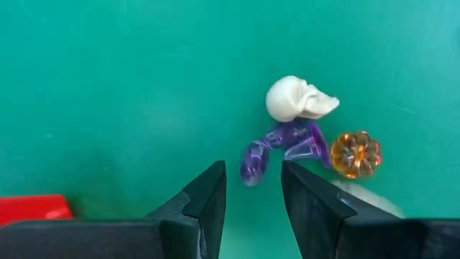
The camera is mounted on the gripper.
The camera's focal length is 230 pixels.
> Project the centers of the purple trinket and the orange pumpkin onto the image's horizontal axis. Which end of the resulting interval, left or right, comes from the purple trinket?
Left
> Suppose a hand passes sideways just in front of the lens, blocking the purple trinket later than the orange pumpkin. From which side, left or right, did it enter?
Right
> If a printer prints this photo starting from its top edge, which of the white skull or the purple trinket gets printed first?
The white skull
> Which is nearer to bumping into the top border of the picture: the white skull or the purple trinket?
The white skull
